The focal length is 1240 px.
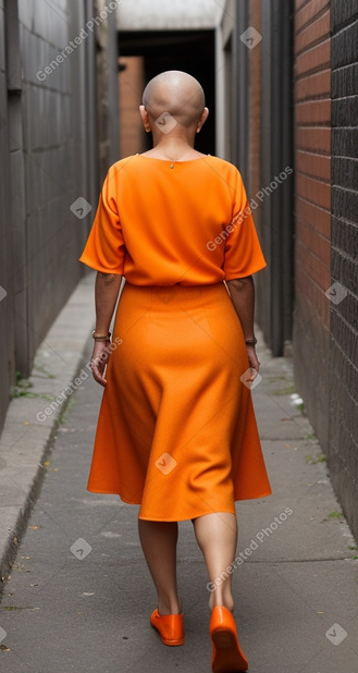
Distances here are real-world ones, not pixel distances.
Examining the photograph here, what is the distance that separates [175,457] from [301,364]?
4.00 m

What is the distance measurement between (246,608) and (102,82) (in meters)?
16.5

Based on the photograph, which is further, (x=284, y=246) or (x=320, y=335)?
(x=284, y=246)

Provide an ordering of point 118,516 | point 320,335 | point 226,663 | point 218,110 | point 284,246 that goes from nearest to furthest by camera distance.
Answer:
point 226,663, point 118,516, point 320,335, point 284,246, point 218,110

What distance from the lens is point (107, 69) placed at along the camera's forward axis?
20699mm

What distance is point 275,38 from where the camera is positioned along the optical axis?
30.7 ft

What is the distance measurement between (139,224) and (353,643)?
5.11 feet

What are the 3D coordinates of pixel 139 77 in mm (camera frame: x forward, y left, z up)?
(31867, 1010, 6667)

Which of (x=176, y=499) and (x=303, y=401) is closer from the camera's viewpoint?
(x=176, y=499)

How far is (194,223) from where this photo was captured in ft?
12.9

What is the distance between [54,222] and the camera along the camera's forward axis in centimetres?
1173

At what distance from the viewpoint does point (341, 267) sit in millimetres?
5648

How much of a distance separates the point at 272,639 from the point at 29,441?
282cm

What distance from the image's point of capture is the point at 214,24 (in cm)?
2312

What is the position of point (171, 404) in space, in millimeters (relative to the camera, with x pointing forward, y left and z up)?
(3965, 24, -217)

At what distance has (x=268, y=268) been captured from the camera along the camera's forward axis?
10246 mm

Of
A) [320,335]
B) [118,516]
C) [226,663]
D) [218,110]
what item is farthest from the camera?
[218,110]

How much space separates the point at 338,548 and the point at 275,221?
4671mm

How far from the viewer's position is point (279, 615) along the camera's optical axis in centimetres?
443

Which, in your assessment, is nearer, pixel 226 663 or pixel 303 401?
pixel 226 663

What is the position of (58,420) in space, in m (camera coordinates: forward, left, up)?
(7.55, 0.74, -0.51)

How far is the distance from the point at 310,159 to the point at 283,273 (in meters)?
2.12

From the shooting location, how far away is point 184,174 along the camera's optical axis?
12.9 ft
